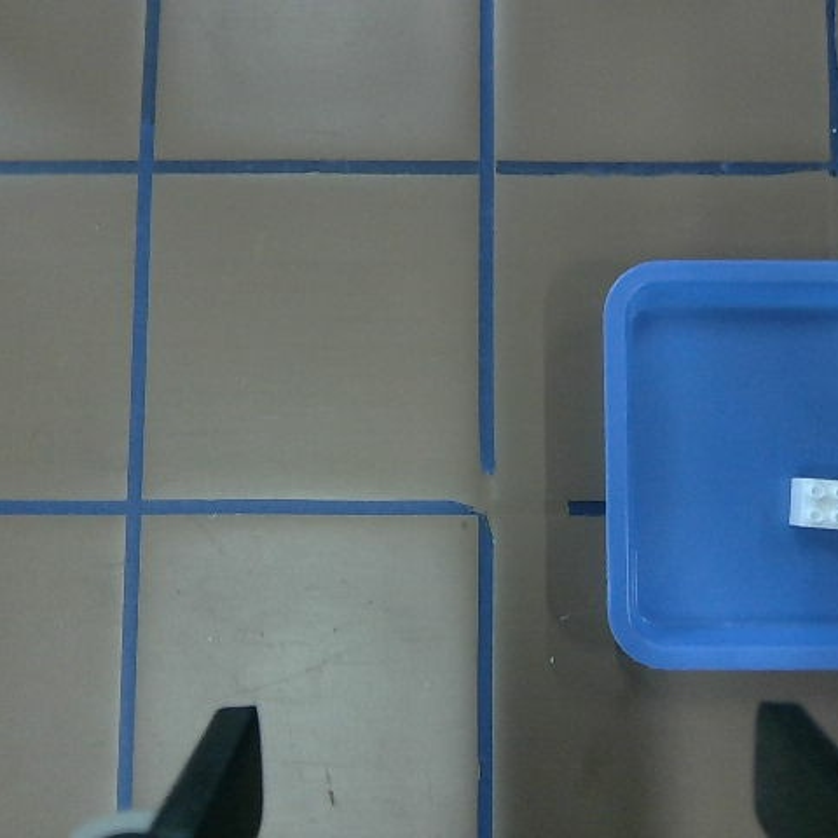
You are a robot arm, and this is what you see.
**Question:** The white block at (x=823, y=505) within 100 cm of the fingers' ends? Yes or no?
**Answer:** Yes.

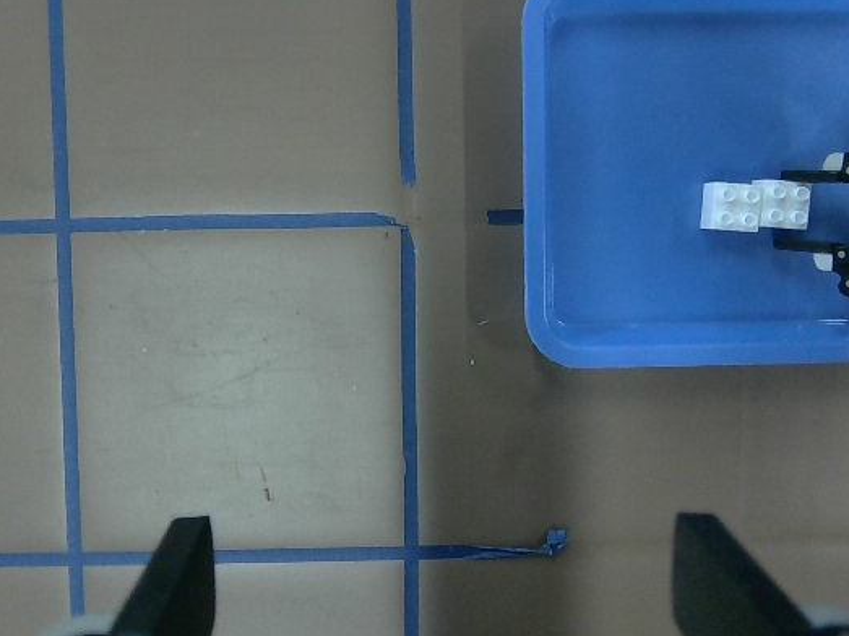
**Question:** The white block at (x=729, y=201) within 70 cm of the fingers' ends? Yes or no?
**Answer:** Yes.

